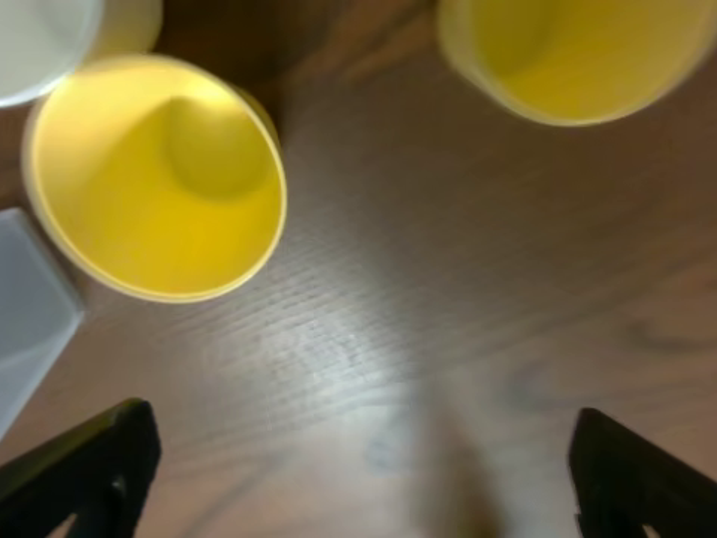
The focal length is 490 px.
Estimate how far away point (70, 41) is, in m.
0.14
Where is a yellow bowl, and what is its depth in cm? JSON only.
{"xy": [154, 174], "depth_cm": 21.2}
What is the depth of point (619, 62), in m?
0.16
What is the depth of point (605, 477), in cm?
8.1
